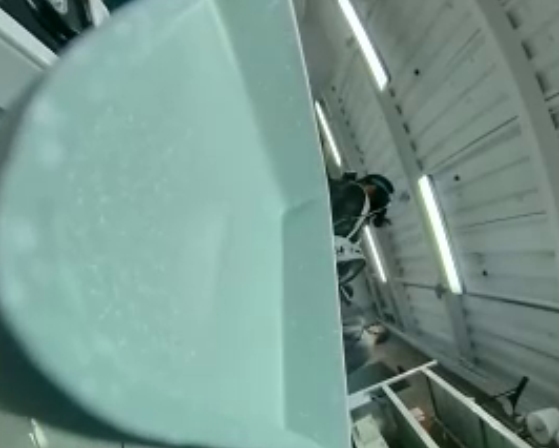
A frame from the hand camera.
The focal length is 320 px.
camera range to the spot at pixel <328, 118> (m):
4.97
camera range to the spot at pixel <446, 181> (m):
3.12
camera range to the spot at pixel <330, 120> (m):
4.95
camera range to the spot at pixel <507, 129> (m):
2.11
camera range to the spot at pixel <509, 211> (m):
2.27
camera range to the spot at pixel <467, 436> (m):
1.66
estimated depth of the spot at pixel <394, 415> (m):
2.10
